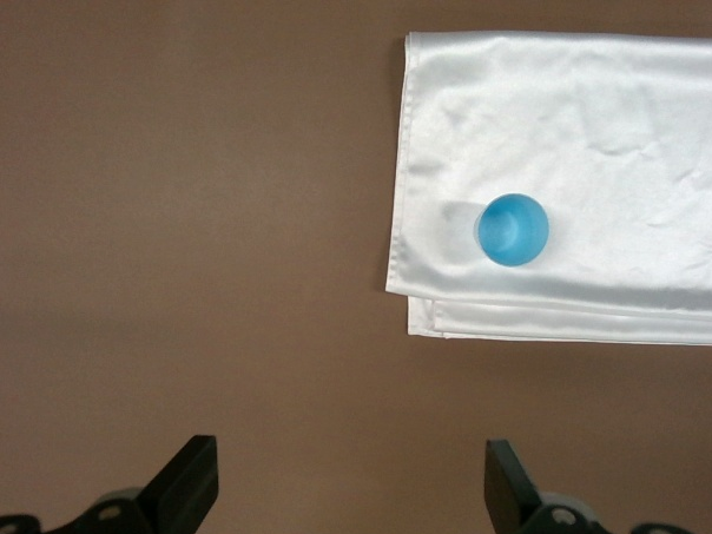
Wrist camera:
Distance from the jaw tips to the blue cup along the approach axis in centimeters? Number only.
32.7
For the tool to point directly at the blue cup, does it move up or down in the camera picture?
up
What direction, left or right, puts the gripper in line with the blue cup?
right
